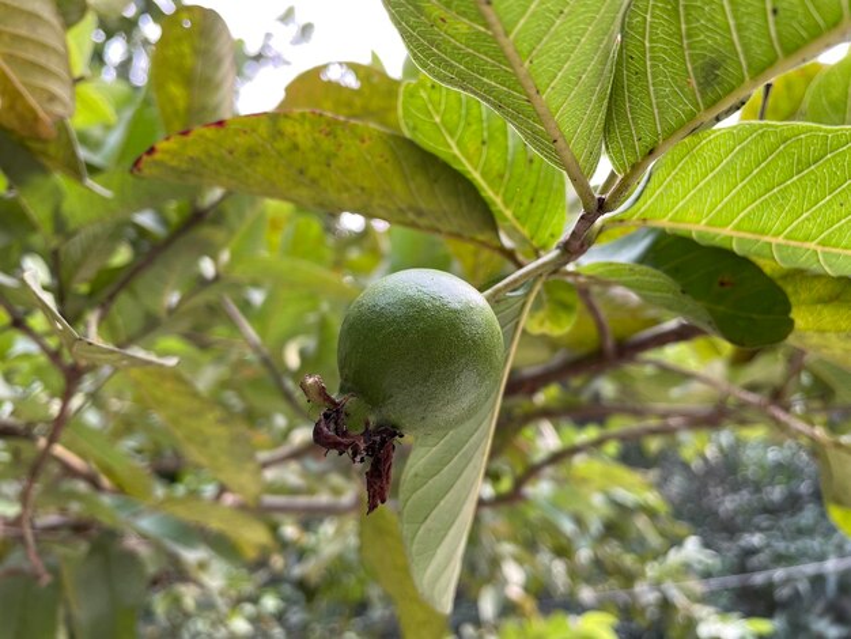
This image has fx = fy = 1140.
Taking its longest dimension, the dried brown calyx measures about 34mm.
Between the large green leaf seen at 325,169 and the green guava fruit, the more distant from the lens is the large green leaf.
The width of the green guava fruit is 37mm.
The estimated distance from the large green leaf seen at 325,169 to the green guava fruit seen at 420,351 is 89mm.
